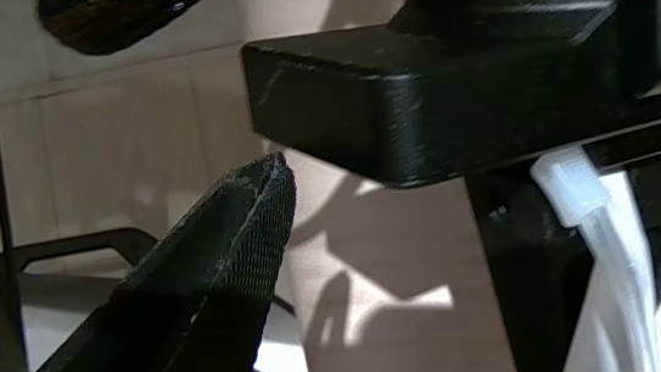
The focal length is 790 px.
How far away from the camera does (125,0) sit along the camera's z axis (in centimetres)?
11.1

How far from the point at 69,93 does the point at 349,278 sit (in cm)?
112.4

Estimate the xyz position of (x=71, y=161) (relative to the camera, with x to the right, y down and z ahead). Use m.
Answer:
(-0.376, -0.035, 1.290)

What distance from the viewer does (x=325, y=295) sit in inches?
11.72

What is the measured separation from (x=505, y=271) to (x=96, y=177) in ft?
3.881

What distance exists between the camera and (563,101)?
0.110 meters

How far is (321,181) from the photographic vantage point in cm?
30.8

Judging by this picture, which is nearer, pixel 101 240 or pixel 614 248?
pixel 614 248

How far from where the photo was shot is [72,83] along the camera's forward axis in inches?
52.63

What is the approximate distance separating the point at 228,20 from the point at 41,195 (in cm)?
38.3

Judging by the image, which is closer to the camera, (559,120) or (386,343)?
(559,120)

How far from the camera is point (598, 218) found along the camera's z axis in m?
0.132

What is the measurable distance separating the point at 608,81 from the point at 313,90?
1.73 inches

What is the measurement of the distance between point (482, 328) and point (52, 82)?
118.3 centimetres

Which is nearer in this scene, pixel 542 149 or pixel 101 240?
pixel 542 149

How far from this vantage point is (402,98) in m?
0.100

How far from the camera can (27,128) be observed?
1323 millimetres

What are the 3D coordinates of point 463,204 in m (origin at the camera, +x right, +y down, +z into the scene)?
(0.051, 0.007, 0.296)

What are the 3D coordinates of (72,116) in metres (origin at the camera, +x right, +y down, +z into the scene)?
(-0.381, -0.105, 1.317)

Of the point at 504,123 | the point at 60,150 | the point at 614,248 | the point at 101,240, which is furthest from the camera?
the point at 60,150

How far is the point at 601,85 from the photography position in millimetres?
113

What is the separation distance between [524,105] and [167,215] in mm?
1147

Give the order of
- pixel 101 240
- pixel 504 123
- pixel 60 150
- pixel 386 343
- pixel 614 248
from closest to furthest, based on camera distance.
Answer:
pixel 504 123
pixel 614 248
pixel 386 343
pixel 101 240
pixel 60 150
